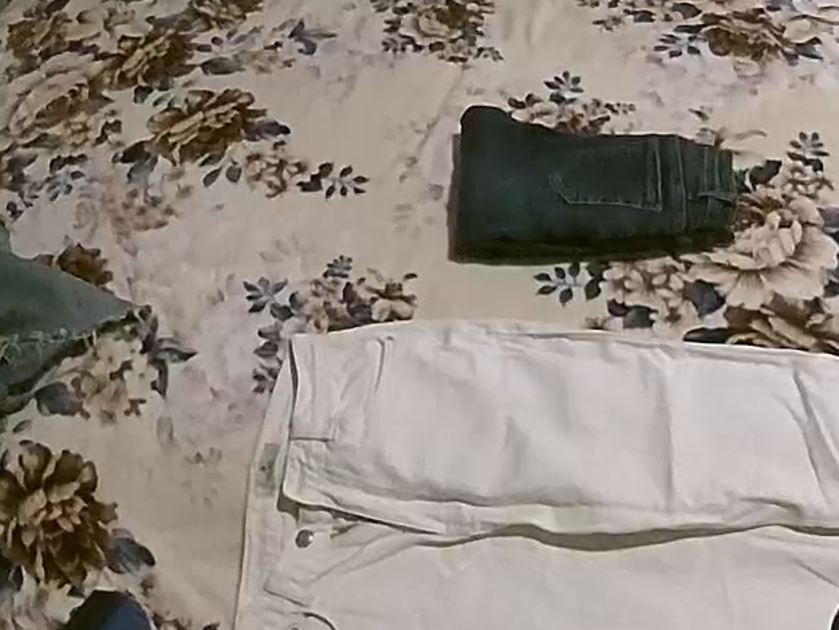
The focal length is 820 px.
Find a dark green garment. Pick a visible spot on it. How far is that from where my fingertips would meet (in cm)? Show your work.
Where the fingertips would meet: pixel (486, 568), depth: about 13.1 cm
Dark green garment: pixel (535, 193), depth: about 86.9 cm
Forward = object depth - fingertip depth = 86.9 - 13.1 = 73.8 cm
Right of the fingertips: about 5.1 cm
Down from the fingertips: about -20.9 cm
Distance = sqrt(forward^2 + right^2 + down^2) = sqrt(73.8^2 + 5.1^2 + (-20.9)^2) = 76.9 cm
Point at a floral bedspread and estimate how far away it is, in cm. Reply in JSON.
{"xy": [229, 138], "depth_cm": 100.1}
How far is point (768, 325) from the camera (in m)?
0.802
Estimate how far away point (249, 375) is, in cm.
80.2
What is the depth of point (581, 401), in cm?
77.1
